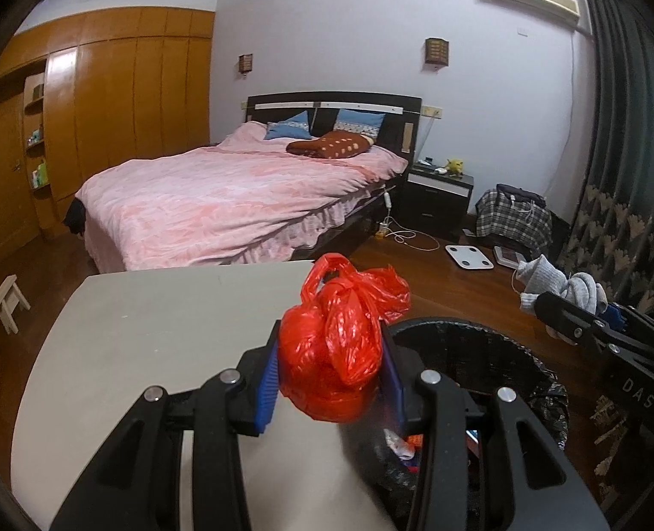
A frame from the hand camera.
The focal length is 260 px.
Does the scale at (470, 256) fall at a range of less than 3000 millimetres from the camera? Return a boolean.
true
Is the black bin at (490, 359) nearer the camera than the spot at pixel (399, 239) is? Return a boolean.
true
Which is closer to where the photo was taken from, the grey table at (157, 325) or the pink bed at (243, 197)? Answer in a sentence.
The grey table at (157, 325) and the pink bed at (243, 197) differ in depth, and the closer of them is the grey table.
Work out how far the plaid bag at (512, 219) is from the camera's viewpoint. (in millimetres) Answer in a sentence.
Relative to the camera, the plaid bag at (512, 219) sits at a depth of 1581 millimetres.
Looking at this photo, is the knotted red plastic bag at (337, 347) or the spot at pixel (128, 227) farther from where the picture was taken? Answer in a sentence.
Of the knotted red plastic bag at (337, 347) and the spot at pixel (128, 227), the one with the larger depth is the spot at pixel (128, 227).
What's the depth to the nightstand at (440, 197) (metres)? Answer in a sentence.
Relative to the camera, the nightstand at (440, 197) sits at a depth of 1.728 metres.
